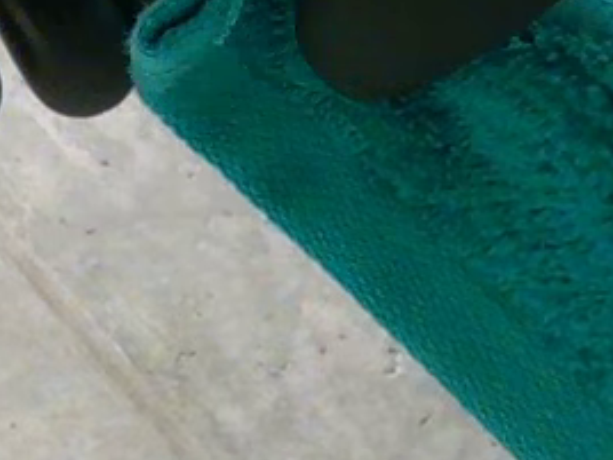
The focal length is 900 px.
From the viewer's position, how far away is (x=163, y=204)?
84.3 cm

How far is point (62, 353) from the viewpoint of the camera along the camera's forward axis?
0.76 meters

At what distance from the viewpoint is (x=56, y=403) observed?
745 mm

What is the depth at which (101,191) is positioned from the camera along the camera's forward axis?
33.03 inches

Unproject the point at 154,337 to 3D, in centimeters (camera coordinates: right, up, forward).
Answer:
(-13.2, -9.2, 78.2)

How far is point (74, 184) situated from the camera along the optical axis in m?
0.84

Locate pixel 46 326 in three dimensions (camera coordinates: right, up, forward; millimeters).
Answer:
(-226, -84, 772)

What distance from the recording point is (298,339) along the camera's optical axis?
800 mm

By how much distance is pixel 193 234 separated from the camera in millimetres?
833

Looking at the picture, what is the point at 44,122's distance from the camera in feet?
2.83

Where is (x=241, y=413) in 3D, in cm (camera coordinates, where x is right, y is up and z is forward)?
(-5.6, -15.0, 76.4)

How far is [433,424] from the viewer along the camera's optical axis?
0.78 m
